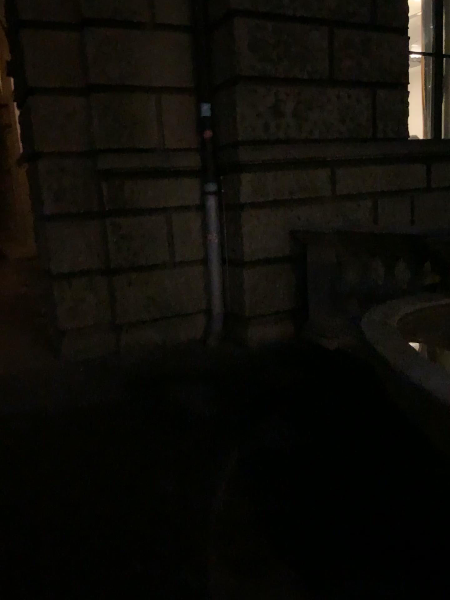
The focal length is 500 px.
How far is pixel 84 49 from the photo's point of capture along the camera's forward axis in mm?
4109

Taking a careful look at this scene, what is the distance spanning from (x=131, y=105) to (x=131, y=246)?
3.95ft

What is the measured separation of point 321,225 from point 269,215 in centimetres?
54

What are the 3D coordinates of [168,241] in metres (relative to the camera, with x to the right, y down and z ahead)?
(-0.51, -0.48, 4.62)

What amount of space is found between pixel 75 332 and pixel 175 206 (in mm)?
1471

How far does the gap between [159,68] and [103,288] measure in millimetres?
1977

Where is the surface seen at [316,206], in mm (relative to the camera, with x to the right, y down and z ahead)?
(861, -812, 4664)

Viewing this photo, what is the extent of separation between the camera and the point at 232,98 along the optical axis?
4211 mm

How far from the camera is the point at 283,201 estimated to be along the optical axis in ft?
14.9

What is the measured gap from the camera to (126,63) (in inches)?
166

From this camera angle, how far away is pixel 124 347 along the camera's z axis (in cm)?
462

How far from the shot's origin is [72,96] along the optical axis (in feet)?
13.6

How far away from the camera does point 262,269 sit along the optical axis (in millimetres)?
4520

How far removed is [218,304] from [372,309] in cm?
248

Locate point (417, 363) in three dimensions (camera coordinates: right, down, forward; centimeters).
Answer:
(68, 25, 176)

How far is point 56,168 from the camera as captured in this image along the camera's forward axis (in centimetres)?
422

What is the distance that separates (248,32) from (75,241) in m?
2.29

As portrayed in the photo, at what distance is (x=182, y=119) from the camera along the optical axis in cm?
446
